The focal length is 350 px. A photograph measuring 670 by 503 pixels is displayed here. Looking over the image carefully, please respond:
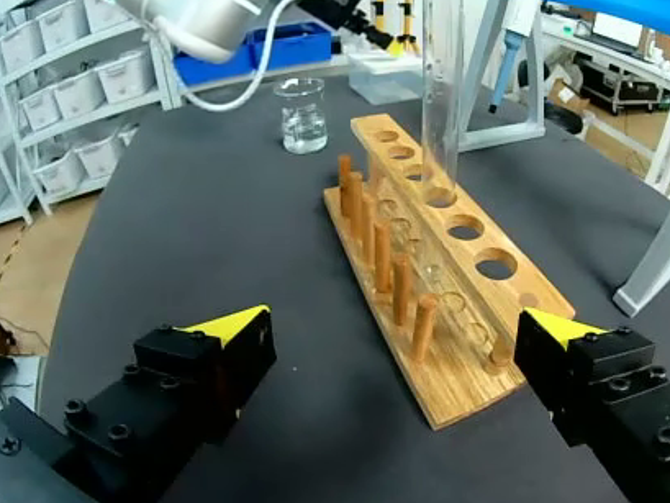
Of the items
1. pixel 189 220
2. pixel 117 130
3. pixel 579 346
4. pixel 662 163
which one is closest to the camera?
pixel 579 346

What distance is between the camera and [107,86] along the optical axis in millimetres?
1416

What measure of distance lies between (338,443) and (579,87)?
320.1 centimetres

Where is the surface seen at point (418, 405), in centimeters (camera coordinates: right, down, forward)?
(4.6, 9.6, 19.4)

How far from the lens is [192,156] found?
0.46 meters

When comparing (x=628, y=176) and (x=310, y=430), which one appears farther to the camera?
(x=628, y=176)

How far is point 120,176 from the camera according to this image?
1.463 ft

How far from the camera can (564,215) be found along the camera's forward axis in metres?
0.29

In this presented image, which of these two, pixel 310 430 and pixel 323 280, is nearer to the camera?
pixel 310 430

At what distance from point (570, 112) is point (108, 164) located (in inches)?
104.72

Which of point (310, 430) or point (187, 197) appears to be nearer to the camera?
point (310, 430)

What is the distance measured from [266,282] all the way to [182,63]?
5.438 feet

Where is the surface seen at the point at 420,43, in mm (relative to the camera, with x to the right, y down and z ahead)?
(575, -1485, 2101)

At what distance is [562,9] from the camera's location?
151.5 cm

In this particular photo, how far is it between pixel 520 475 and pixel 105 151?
2231 millimetres

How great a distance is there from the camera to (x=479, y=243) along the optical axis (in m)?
0.17

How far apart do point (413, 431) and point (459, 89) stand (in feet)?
0.63

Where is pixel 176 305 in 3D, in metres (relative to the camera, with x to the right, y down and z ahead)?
(-0.135, 0.050, 0.270)

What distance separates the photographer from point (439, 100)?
6.21 inches

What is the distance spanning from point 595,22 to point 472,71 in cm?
202.6

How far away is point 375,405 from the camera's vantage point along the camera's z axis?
0.650 ft

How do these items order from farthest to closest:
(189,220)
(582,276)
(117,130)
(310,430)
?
(117,130)
(189,220)
(582,276)
(310,430)

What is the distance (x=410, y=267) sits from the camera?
188 millimetres
